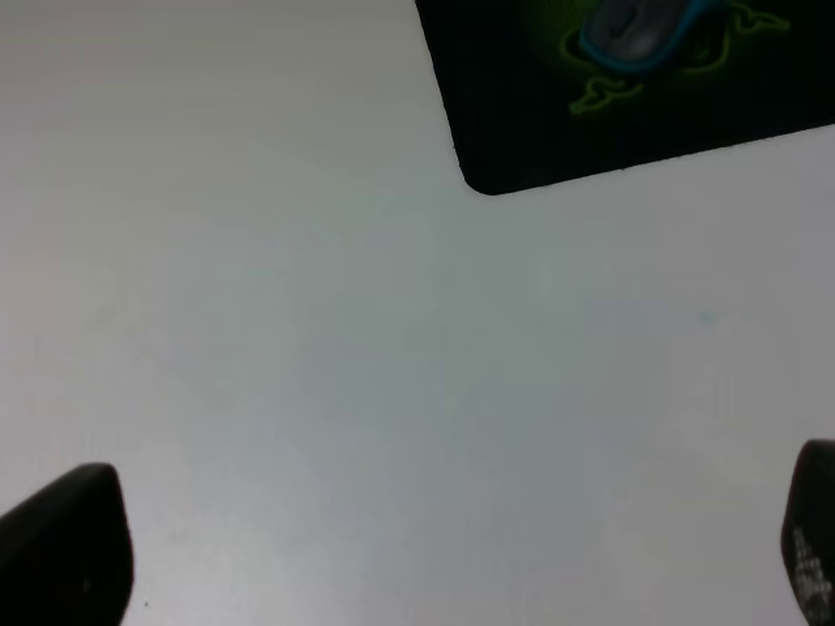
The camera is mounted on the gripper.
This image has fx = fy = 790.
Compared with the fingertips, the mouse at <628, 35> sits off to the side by 12.1 centimeters right.
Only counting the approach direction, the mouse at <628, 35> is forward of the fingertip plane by 40.3 centimeters.
